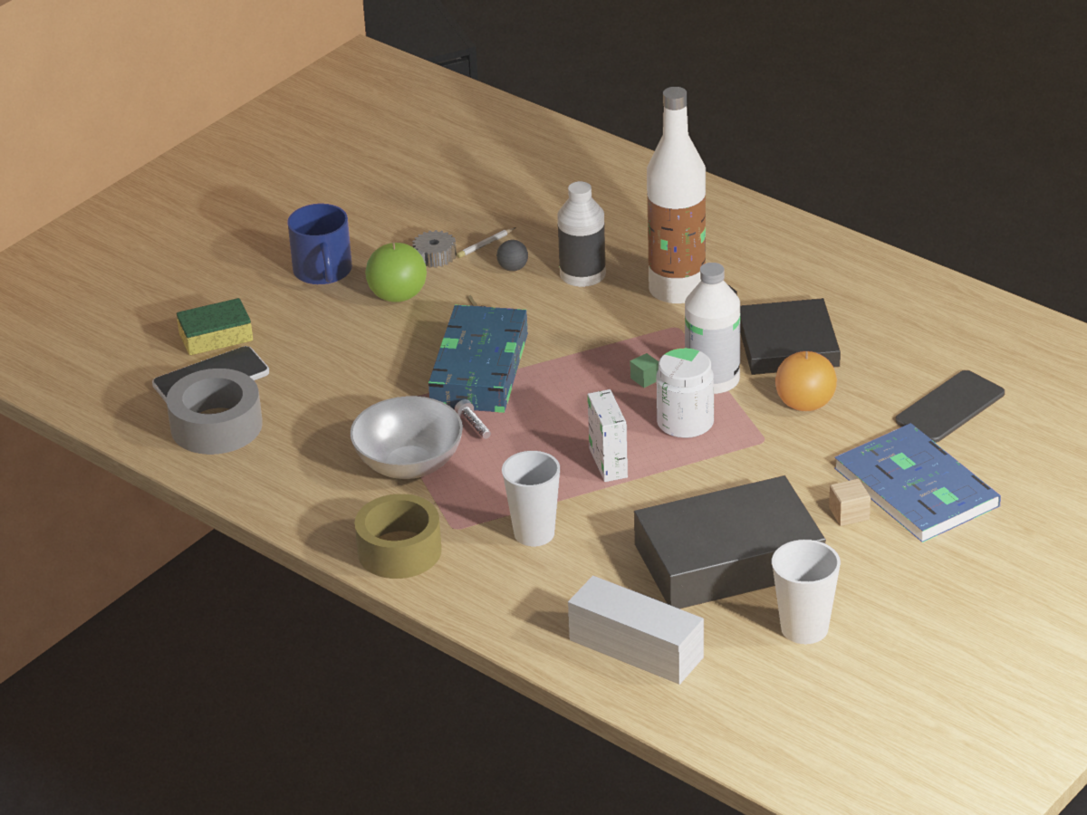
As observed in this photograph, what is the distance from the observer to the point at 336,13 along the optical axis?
4.391m

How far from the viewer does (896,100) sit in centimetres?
557.5

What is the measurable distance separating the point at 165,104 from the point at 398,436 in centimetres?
79.9

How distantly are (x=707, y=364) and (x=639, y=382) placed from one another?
15.1 centimetres

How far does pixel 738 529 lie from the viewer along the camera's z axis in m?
3.392

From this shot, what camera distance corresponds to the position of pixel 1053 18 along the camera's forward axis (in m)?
5.801

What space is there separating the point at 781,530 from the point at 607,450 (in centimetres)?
26.0

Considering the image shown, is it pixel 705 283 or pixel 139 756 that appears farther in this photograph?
pixel 139 756

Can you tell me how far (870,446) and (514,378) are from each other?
476mm

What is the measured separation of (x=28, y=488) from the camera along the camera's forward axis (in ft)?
13.909

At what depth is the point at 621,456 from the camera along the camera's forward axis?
11.614 feet

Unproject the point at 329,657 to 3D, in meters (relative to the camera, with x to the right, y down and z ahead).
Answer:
(-0.322, 0.376, 4.369)

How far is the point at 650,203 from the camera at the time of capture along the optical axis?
3782 millimetres

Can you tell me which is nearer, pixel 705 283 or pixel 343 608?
pixel 705 283

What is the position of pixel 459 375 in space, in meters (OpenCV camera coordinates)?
(-0.106, -0.041, 3.675)

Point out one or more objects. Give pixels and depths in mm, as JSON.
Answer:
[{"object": "pencil", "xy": [484, 243], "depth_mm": 3973}, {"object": "cup", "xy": [805, 589], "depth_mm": 3246}]

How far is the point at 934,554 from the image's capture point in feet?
11.238

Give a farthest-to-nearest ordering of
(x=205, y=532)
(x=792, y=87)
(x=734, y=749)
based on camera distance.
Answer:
(x=792, y=87)
(x=205, y=532)
(x=734, y=749)
